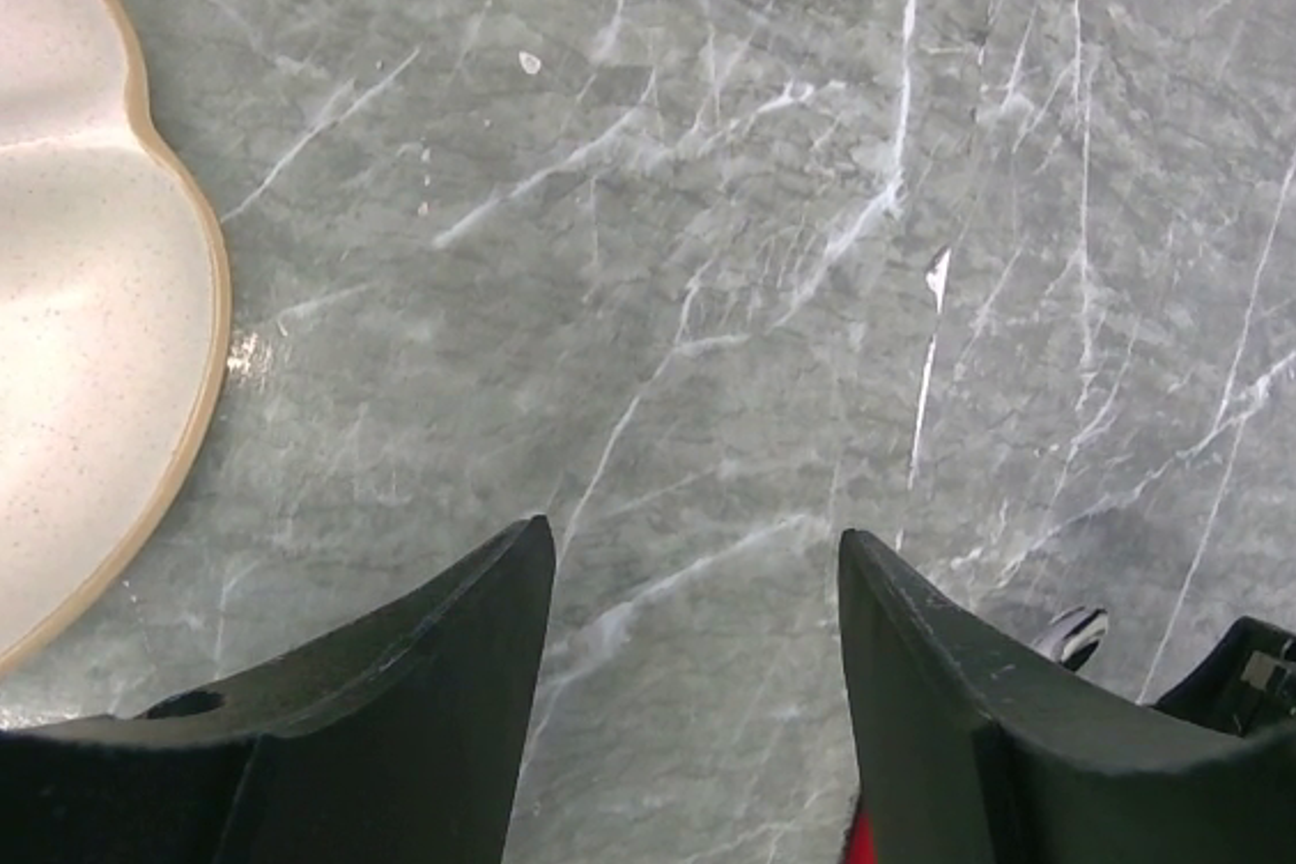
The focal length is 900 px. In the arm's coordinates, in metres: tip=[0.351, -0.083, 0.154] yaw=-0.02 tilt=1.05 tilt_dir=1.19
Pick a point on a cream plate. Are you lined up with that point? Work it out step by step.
Cream plate: at (111, 258)
Spot straight below the gripper: (465, 521)
Gap right in the image ≈ -0.090 m
Gap up in the image ≈ 0.062 m
Image right, in the arm's axes = (cos(yaw), sin(yaw)) = (cos(-0.02), sin(-0.02)) = (1.000, -0.020)
Image up, in the arm's axes = (-sin(yaw), cos(yaw)) = (0.020, 1.000)
Move = gap right × image right + gap up × image up = -0.090 × (1.000, -0.020) + 0.062 × (0.020, 1.000) = (-0.089, 0.064) m
New position = tip + move = (0.351, -0.083) + (-0.089, 0.064) = (0.262, -0.019) m
Length of the move = √((-0.089)² + 0.064²) = 0.110 m
Lined up (within 0.02 m)? 0.110 ≥ 0.02, so no
